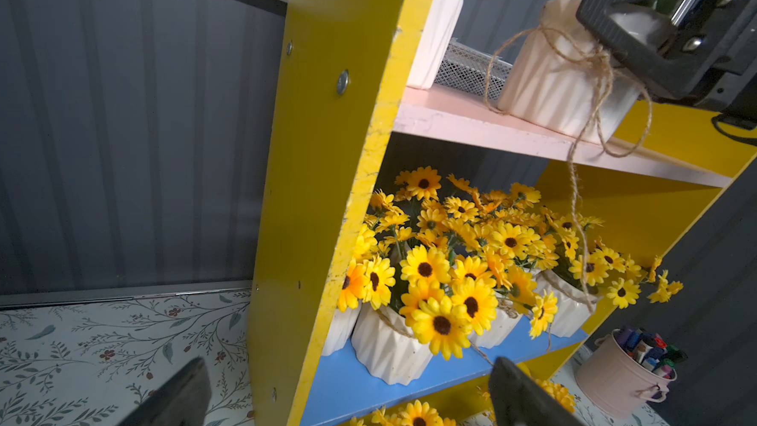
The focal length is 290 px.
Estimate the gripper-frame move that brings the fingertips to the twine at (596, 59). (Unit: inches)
Right: 6.5 inches / up: 3.4 inches / forward: 5.9 inches.
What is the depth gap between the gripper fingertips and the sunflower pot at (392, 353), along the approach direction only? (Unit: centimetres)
13.1 centimetres.
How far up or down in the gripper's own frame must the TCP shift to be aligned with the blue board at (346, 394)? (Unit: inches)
Down: 7.6 inches.
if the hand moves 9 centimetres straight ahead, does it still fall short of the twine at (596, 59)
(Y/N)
Y.
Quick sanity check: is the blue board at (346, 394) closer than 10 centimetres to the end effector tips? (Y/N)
N.
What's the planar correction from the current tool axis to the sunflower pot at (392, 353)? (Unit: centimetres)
Right: 4.4 centimetres / down: 16.1 centimetres.
